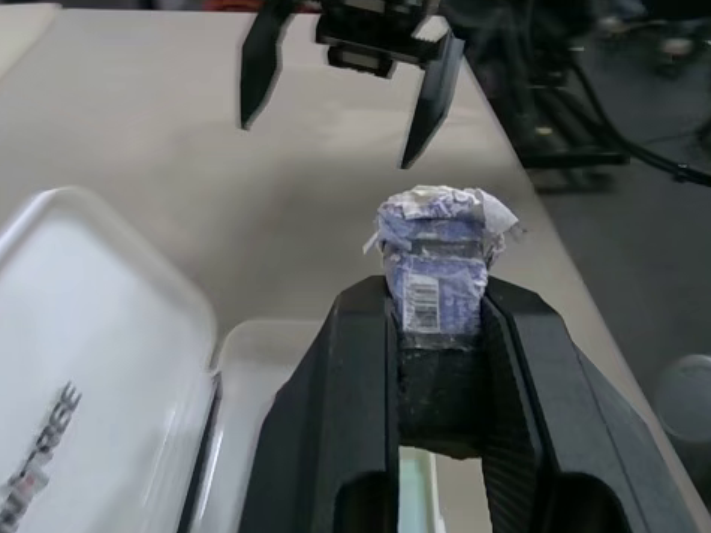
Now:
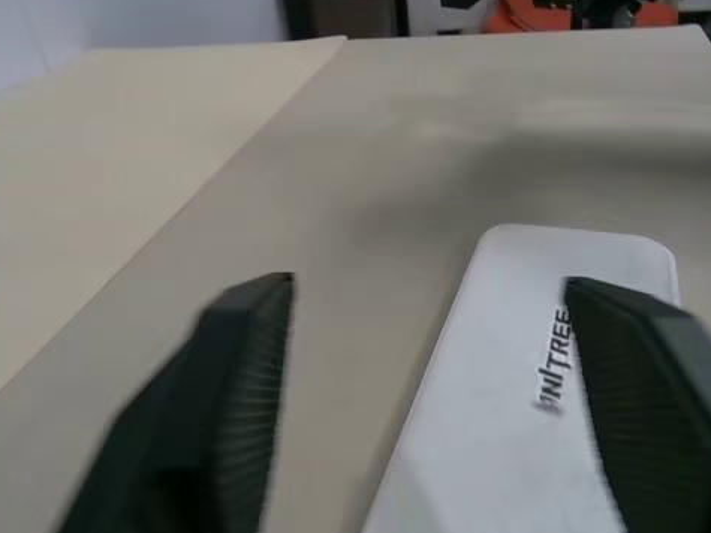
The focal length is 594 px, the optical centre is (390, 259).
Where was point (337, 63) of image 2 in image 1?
[48, 40]
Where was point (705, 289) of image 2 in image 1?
hidden
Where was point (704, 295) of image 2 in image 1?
hidden
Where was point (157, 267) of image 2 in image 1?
out of view
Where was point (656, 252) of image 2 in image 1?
hidden
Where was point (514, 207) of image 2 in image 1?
[258, 256]
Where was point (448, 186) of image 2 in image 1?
[183, 229]
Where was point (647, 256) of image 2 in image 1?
hidden
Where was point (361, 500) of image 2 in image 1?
out of view
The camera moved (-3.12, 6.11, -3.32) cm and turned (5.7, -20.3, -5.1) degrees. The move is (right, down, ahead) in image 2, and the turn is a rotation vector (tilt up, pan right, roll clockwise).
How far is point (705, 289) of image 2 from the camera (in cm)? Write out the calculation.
In image 1: hidden, so can't triangulate
Depth by eye ≈ 27.4 cm
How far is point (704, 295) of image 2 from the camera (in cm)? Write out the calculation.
In image 1: hidden, so can't triangulate
Depth by eye ≈ 26.9 cm
